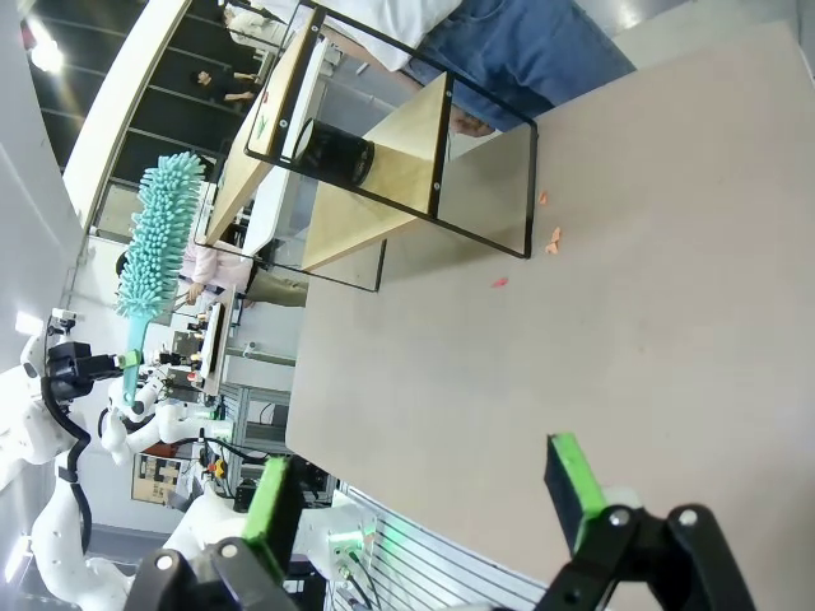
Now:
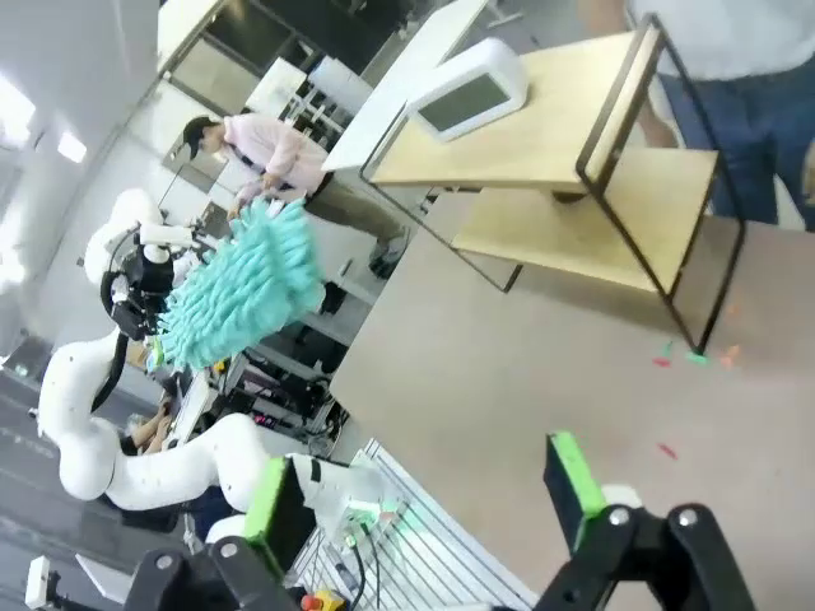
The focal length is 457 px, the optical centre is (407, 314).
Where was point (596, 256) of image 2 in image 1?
[381, 214]
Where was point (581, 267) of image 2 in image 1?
[373, 230]
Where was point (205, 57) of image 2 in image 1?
[122, 200]
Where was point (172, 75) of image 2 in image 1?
[98, 228]
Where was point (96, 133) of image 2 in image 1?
[47, 304]
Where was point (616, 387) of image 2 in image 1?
[473, 324]
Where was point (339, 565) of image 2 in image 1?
[351, 600]
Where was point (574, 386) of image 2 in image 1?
[443, 341]
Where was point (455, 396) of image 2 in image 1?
[366, 400]
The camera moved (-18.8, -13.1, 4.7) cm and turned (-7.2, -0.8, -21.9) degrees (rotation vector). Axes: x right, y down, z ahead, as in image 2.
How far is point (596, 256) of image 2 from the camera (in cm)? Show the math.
Same point in image 1: (381, 214)
Lens distortion: too large to triangulate
Depth ≈ 51.1 cm
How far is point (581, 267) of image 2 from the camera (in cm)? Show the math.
Same point in image 1: (373, 230)
Lens distortion: too large to triangulate
Depth ≈ 52.2 cm
